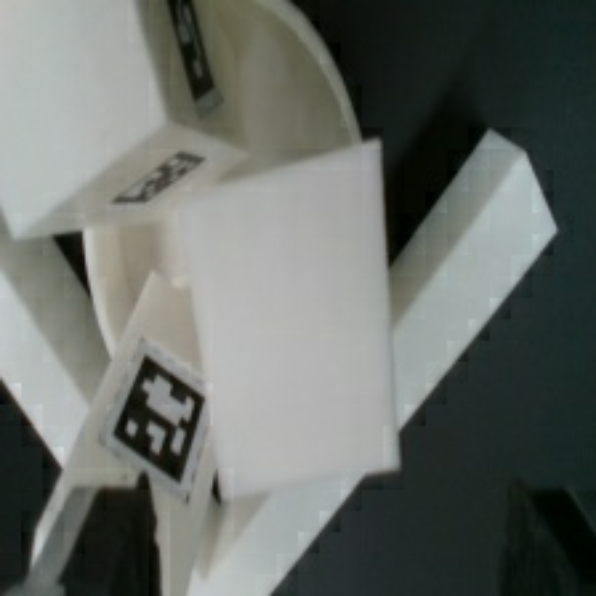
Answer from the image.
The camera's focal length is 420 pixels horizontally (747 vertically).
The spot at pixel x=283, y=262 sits 2.9 in from the camera.
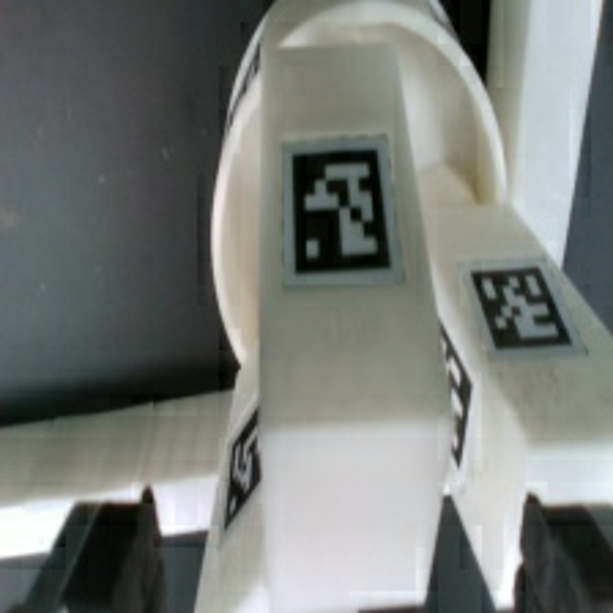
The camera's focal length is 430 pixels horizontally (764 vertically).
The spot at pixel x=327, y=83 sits 4.3 in from the camera.
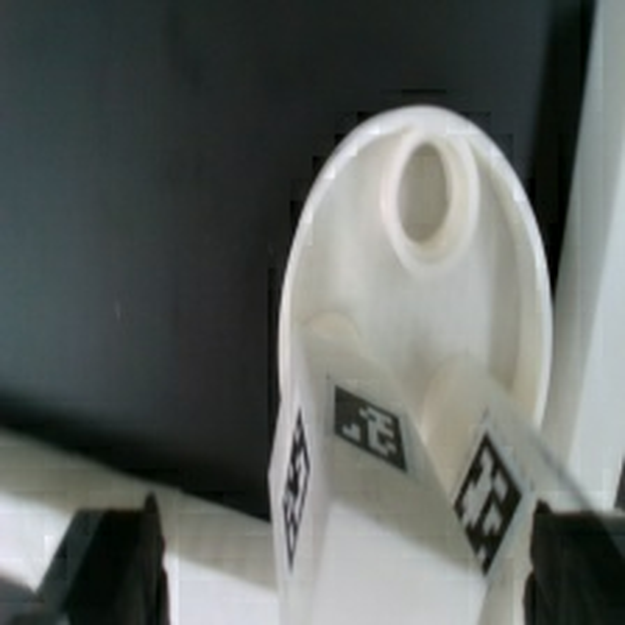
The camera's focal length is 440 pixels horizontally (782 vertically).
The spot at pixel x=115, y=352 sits 7.9 in from the camera.
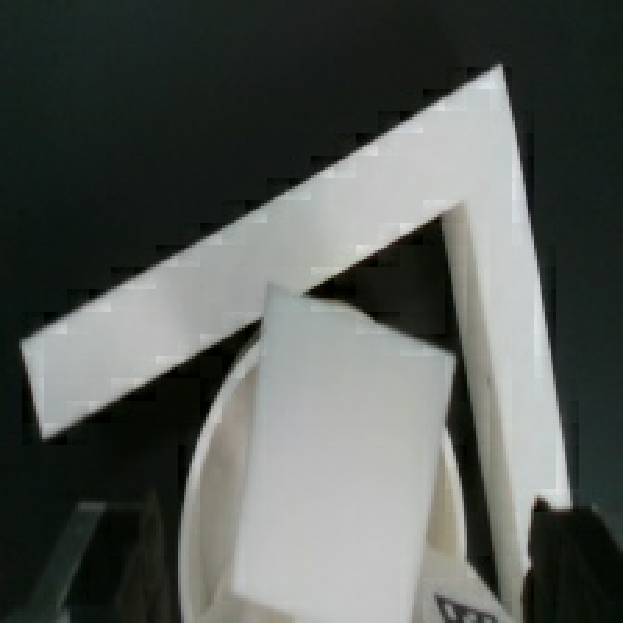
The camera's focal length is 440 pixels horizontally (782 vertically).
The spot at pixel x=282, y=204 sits 5.8 in from the camera.
